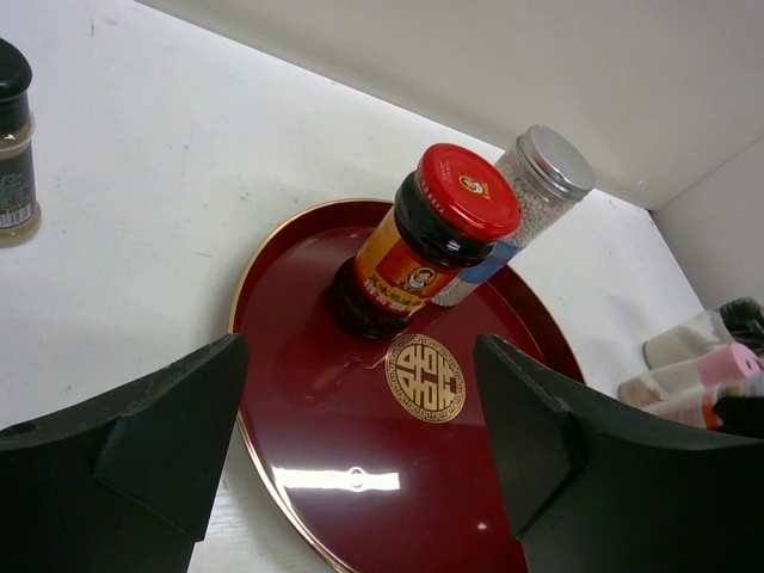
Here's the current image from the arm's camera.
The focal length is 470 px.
**Question:** Determine the left-right offset of the black-lidded jar at (19, 209) from the fingertips. No need to be exact. Spell it out.
**Answer:** Left by one hundred eighty-one millimetres.

**Question:** How far is the red tray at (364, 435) from the end of the gripper fingers? No need to be exact. Spell it out.
**Answer:** One hundred sixty-two millimetres.

**Question:** How far does the hand have to reach forward to get level with the black-lidded jar at (19, 209)? No need to be exact. Spell it out.
**Answer:** One hundred five millimetres.

